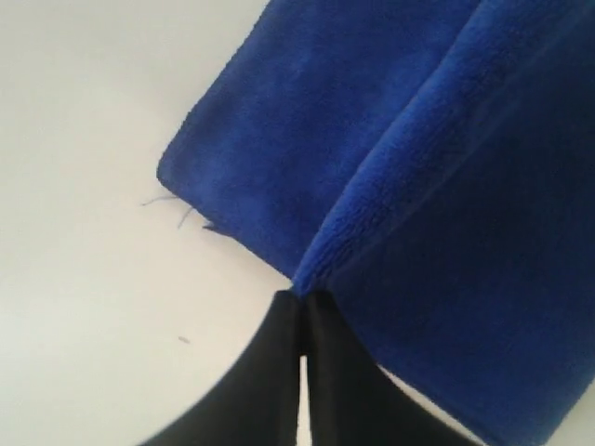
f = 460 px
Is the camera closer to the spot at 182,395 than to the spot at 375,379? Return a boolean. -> False
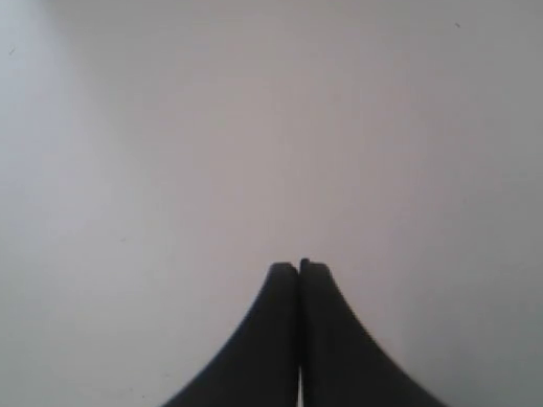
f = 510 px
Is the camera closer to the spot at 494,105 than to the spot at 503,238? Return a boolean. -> False
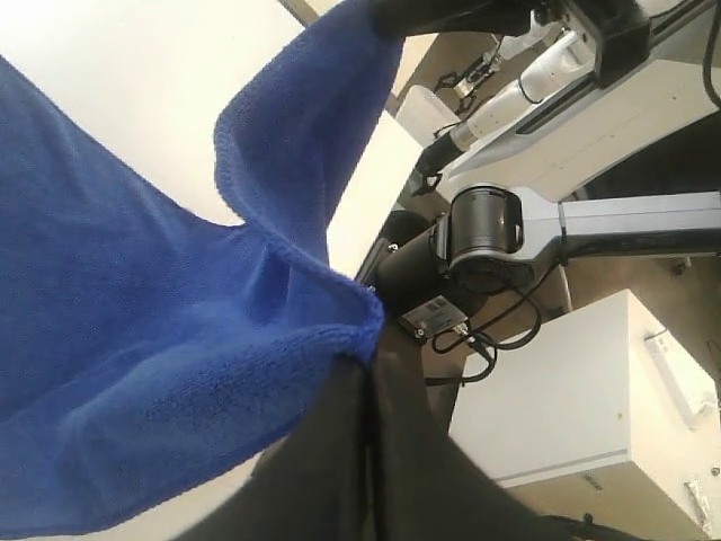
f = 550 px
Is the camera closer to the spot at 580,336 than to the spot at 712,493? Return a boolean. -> False
